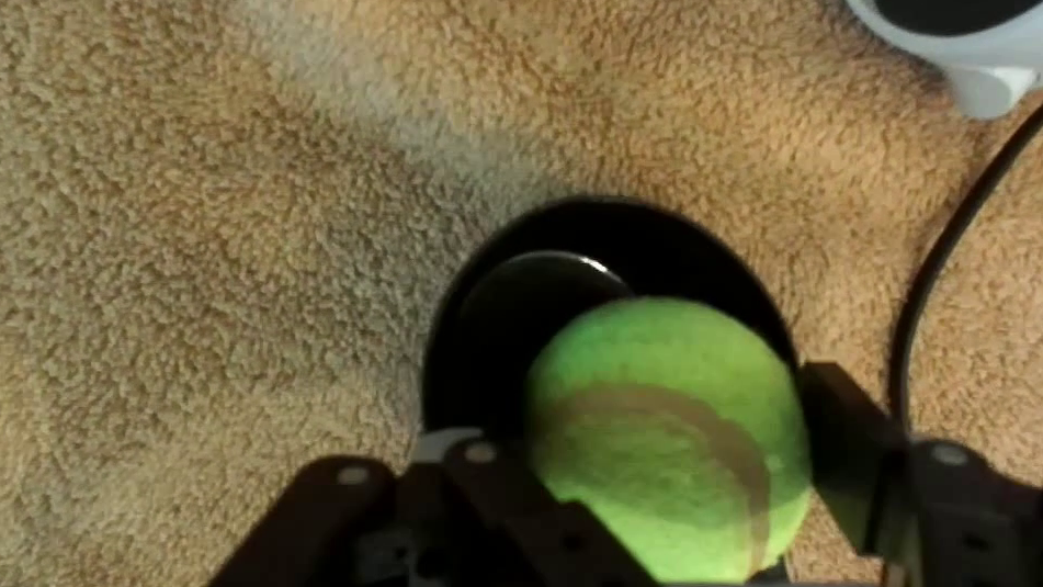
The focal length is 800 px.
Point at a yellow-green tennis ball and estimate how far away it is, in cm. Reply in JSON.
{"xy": [664, 413], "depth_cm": 14.2}
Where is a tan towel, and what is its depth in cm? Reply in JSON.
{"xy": [177, 135], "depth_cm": 18.4}
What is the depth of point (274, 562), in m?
0.10
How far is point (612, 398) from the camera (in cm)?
14.4
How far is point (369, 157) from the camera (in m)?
0.19
